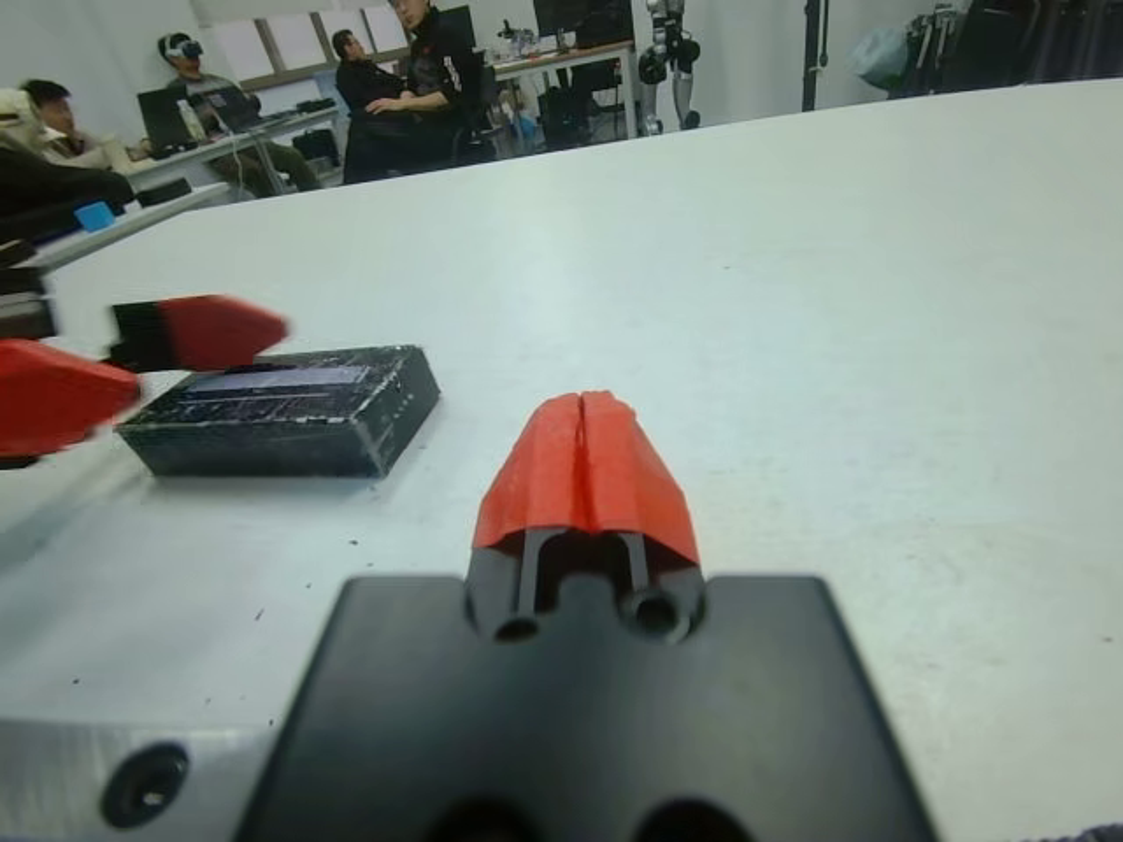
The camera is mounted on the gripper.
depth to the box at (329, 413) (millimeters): 183
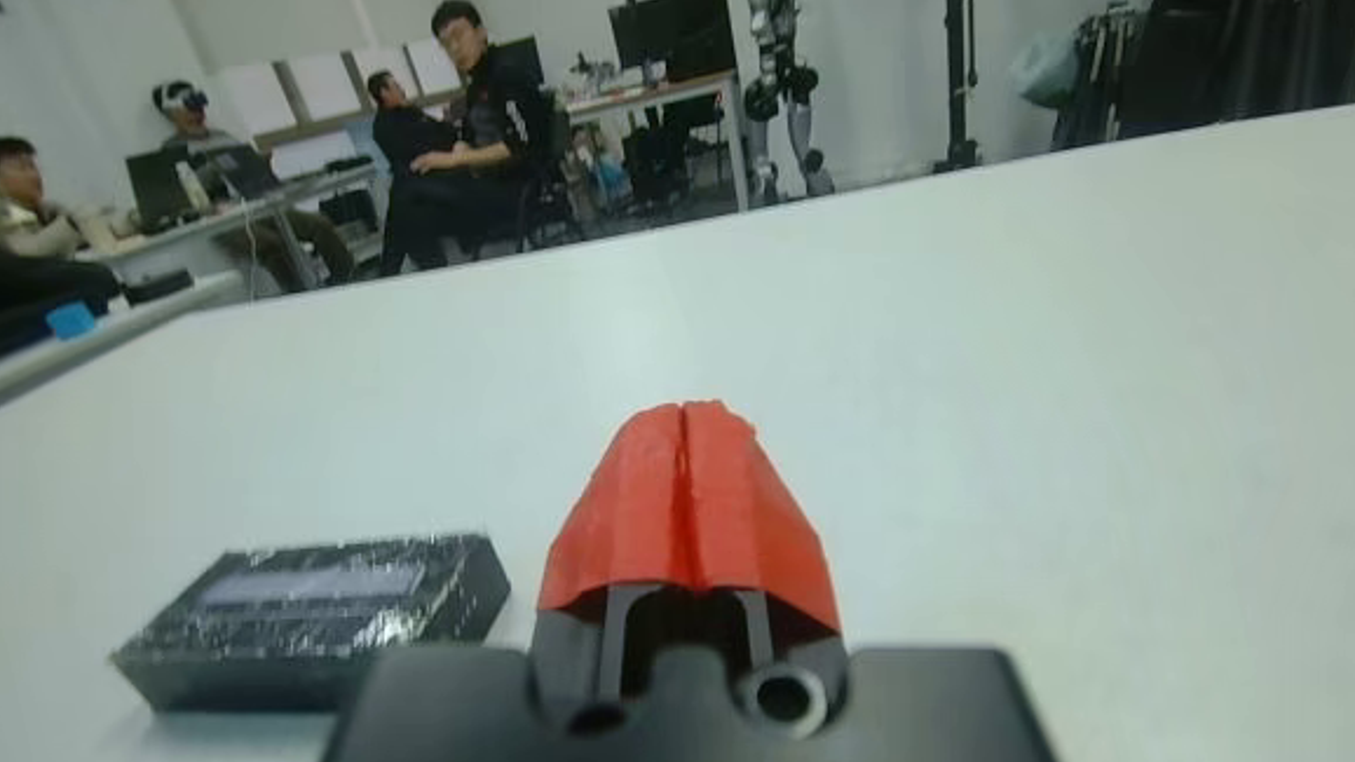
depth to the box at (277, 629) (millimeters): 212
